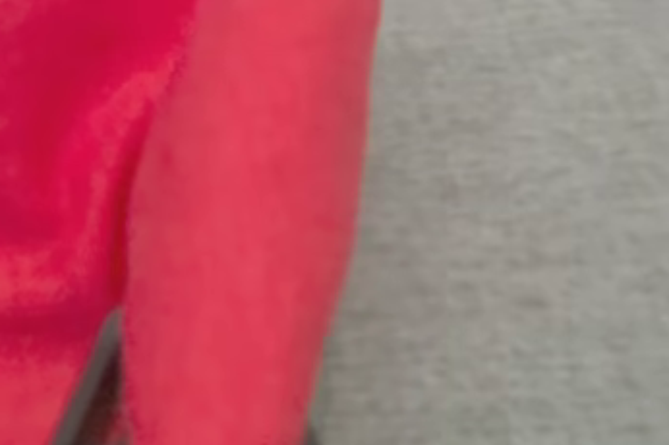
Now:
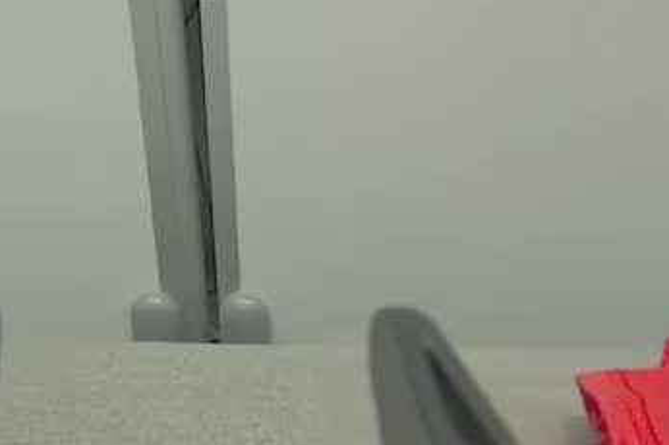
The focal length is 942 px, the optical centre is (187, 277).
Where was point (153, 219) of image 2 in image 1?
out of view
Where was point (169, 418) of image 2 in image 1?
out of view
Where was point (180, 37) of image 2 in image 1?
out of view
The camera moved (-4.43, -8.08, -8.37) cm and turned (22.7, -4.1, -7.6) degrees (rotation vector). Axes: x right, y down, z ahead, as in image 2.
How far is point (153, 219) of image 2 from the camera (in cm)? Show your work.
Same point in image 1: out of view, so can't triangulate
Estimated depth ≈ 70.5 cm
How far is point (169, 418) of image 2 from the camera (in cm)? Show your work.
Same point in image 1: out of view, so can't triangulate
Estimated depth ≈ 37.4 cm
